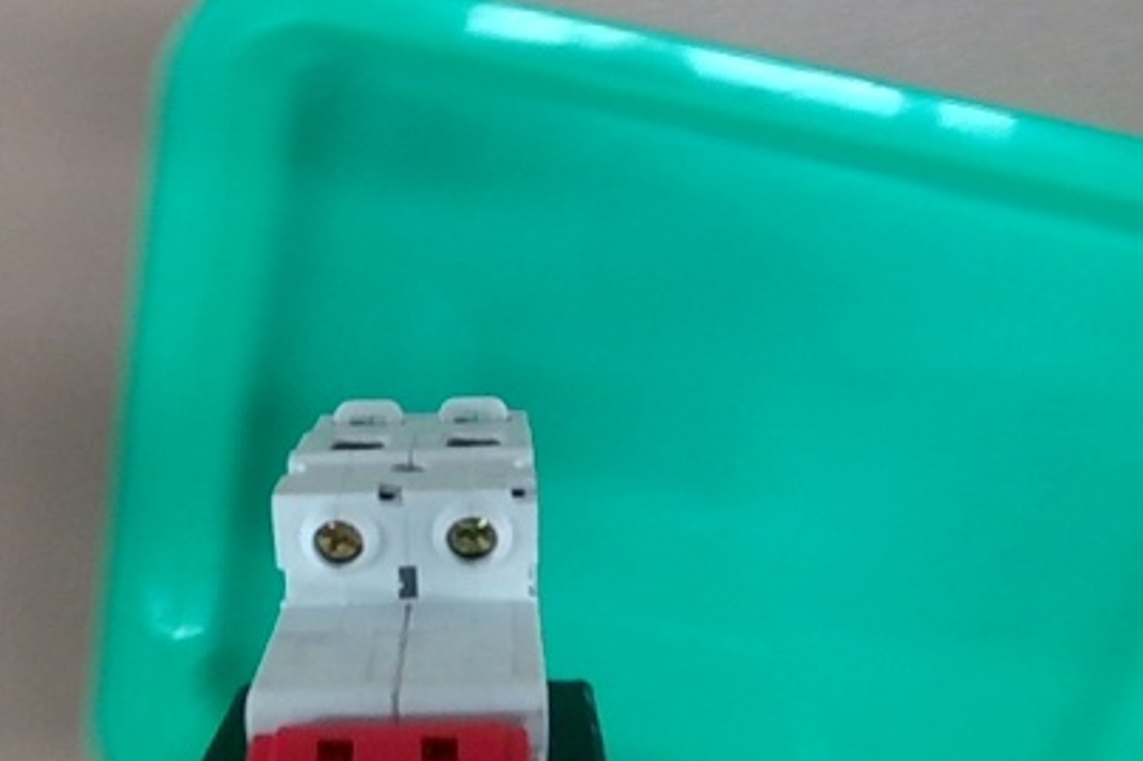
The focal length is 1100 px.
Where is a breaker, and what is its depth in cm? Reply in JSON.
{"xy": [400, 688], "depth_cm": 13.2}
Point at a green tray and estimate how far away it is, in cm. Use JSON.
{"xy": [960, 420], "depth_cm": 30.5}
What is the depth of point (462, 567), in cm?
14.8
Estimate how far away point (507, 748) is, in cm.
12.6
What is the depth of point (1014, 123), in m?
0.255
